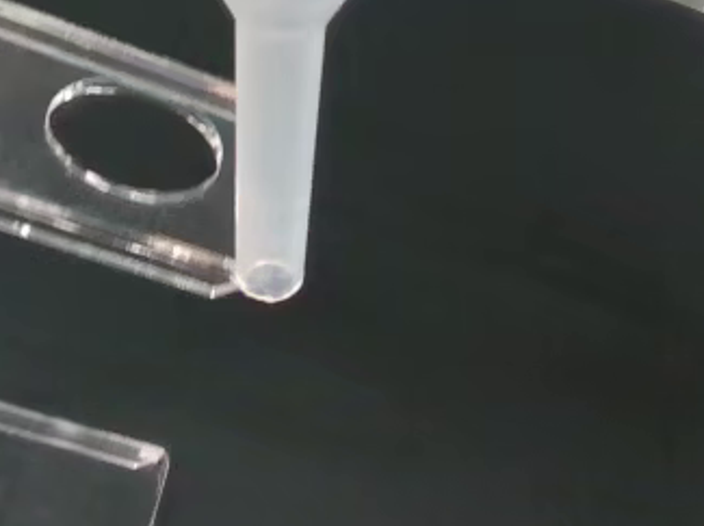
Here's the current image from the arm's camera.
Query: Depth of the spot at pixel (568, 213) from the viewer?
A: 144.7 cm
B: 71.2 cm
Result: B
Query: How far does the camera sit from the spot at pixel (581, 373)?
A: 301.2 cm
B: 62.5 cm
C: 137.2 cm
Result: B
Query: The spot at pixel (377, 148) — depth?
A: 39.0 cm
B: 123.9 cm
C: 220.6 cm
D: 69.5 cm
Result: D
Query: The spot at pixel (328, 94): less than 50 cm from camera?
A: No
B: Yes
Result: A
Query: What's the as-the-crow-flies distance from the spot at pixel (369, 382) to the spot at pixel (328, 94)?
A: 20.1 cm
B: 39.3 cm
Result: A
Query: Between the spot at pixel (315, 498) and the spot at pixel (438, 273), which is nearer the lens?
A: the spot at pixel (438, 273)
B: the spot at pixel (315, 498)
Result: B
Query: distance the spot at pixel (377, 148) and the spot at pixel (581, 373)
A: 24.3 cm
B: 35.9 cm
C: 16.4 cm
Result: C
